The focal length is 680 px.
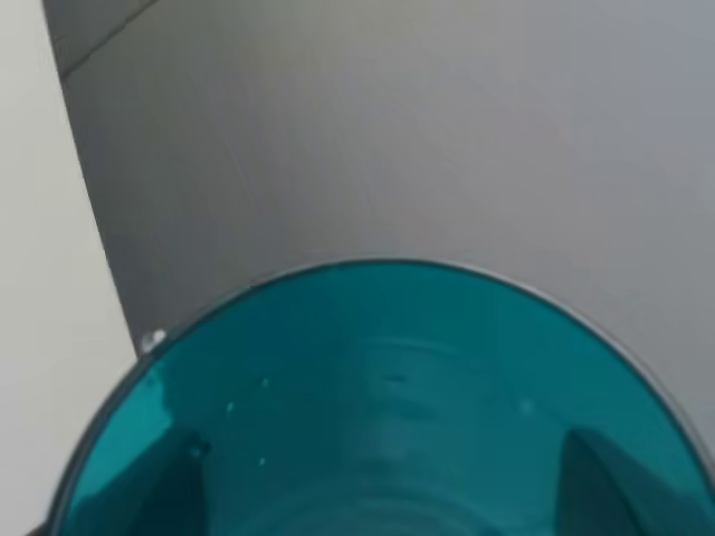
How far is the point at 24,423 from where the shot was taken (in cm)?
26.4

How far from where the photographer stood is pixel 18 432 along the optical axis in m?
0.261

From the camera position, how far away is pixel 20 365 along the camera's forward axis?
0.271 metres

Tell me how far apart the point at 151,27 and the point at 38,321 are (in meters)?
0.234

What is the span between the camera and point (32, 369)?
0.275 metres

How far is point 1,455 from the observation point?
0.835 feet

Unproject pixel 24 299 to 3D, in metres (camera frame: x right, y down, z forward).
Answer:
(-0.136, 0.012, 0.279)

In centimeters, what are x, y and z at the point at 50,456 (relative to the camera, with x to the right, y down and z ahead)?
(-12.1, 7.3, 26.9)

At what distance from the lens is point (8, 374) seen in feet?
0.874

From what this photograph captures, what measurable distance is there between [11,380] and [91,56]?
27.9 cm

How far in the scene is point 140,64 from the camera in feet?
1.457

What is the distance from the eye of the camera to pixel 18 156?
0.288 m

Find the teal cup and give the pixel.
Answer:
(385,414)
